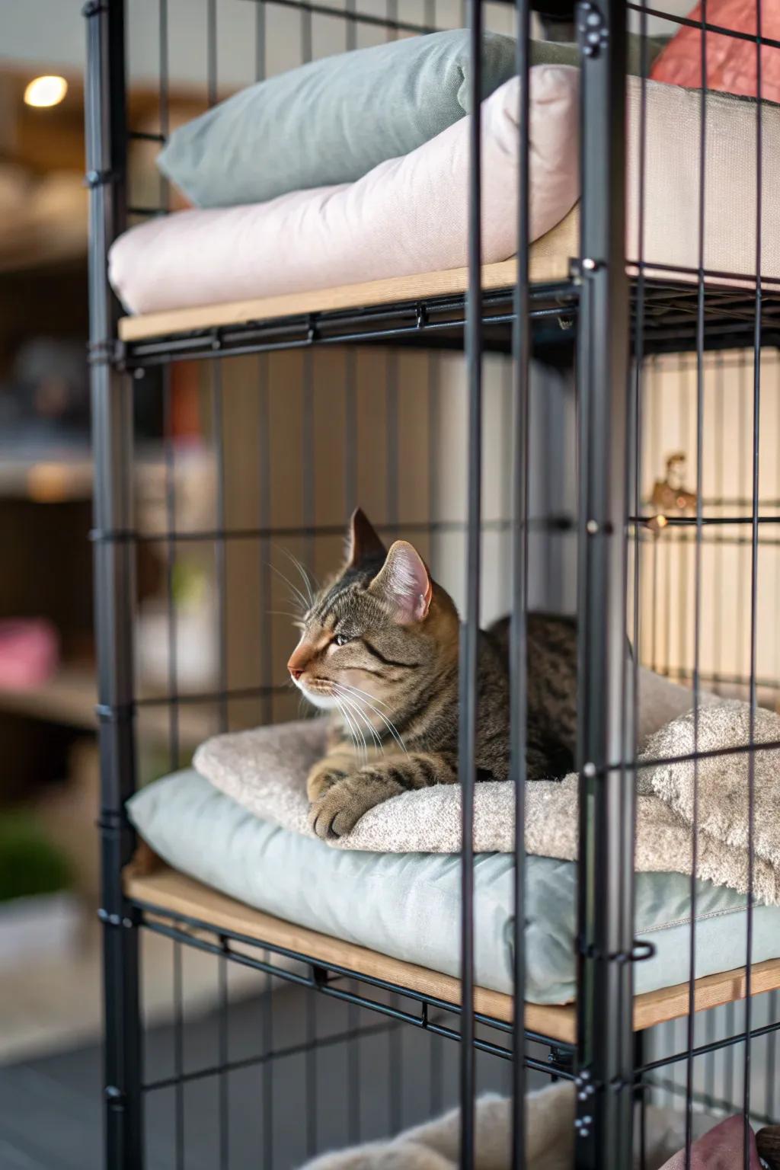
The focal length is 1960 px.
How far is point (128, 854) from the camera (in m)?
1.922
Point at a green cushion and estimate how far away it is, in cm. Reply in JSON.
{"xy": [340, 117], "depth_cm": 163.1}
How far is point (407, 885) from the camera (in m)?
1.568
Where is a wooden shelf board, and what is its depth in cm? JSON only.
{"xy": [365, 295], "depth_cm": 160.3}
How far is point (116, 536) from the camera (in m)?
1.899
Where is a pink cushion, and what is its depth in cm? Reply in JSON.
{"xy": [365, 213], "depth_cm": 156.0}
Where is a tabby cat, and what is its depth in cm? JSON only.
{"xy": [417, 685], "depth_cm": 171.8}
